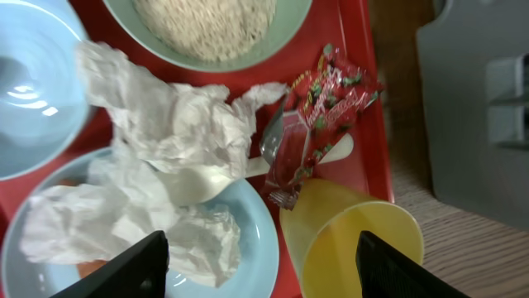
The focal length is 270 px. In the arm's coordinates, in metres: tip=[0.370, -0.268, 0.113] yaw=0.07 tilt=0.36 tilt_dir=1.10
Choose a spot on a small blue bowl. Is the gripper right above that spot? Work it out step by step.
Small blue bowl: pixel (46, 111)
Spot straight below the gripper: (238, 180)
Gap right in the picture ≈ -0.124 m
Gap up in the picture ≈ 0.045 m
Picture right, in the arm's axes = (cos(yaw), sin(yaw)) = (cos(0.07), sin(0.07)) = (0.998, 0.070)
Picture up, in the arm's axes = (-sin(yaw), cos(yaw)) = (-0.070, 0.998)
Move = gap right * picture right + gap up * picture up = -0.124 * (0.998, 0.070) + 0.045 * (-0.070, 0.998) = (-0.127, 0.036) m
Goal = tip + move = (0.370, -0.268) + (-0.127, 0.036) = (0.243, -0.232) m
Distance to move = sqrt((-0.127)^2 + 0.036^2) = 0.132 m
Lined up (within 0.02 m)? 0.132 >= 0.02, so no
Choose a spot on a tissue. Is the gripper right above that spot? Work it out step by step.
Tissue: pixel (88, 219)
Spot straight below the gripper: (238, 180)
Gap right in the picture ≈ -0.092 m
Gap up in the picture ≈ -0.020 m
Picture right, in the arm's axes = (cos(yaw), sin(yaw)) = (cos(0.07), sin(0.07)) = (0.998, 0.070)
Picture up, in the arm's axes = (-sin(yaw), cos(yaw)) = (-0.070, 0.998)
Move = gap right * picture right + gap up * picture up = -0.092 * (0.998, 0.070) + (-0.020) * (-0.070, 0.998) = (-0.090, -0.026) m
Goal = tip + move = (0.370, -0.268) + (-0.090, -0.026) = (0.280, -0.294) m
Distance to move = sqrt((-0.090)^2 + (-0.026)^2) = 0.094 m
Lined up (within 0.02 m)? 0.094 >= 0.02, so no
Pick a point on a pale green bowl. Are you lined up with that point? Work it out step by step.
Pale green bowl: pixel (140, 33)
Spot straight below the gripper: (238, 180)
Gap right in the picture ≈ -0.056 m
Gap up in the picture ≈ 0.089 m
Picture right, in the arm's axes = (cos(yaw), sin(yaw)) = (cos(0.07), sin(0.07)) = (0.998, 0.070)
Picture up, in the arm's axes = (-sin(yaw), cos(yaw)) = (-0.070, 0.998)
Move = gap right * picture right + gap up * picture up = -0.056 * (0.998, 0.070) + 0.089 * (-0.070, 0.998) = (-0.062, 0.085) m
Goal = tip + move = (0.370, -0.268) + (-0.062, 0.085) = (0.308, -0.183) m
Distance to move = sqrt((-0.062)^2 + 0.085^2) = 0.105 m
Lined up (within 0.02 m)? 0.105 >= 0.02, so no
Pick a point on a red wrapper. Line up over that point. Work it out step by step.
Red wrapper: pixel (335, 90)
Spot straight below the gripper: (238, 180)
Gap right in the picture ≈ 0.079 m
Gap up in the picture ≈ 0.064 m
Picture right, in the arm's axes = (cos(yaw), sin(yaw)) = (cos(0.07), sin(0.07)) = (0.998, 0.070)
Picture up, in the arm's axes = (-sin(yaw), cos(yaw)) = (-0.070, 0.998)
Move = gap right * picture right + gap up * picture up = 0.079 * (0.998, 0.070) + 0.064 * (-0.070, 0.998) = (0.074, 0.069) m
Goal = tip + move = (0.370, -0.268) + (0.074, 0.069) = (0.444, -0.199) m
Distance to move = sqrt(0.074^2 + 0.069^2) = 0.101 m
Lined up before moving (within 0.02 m)? 0.101 >= 0.02, so no
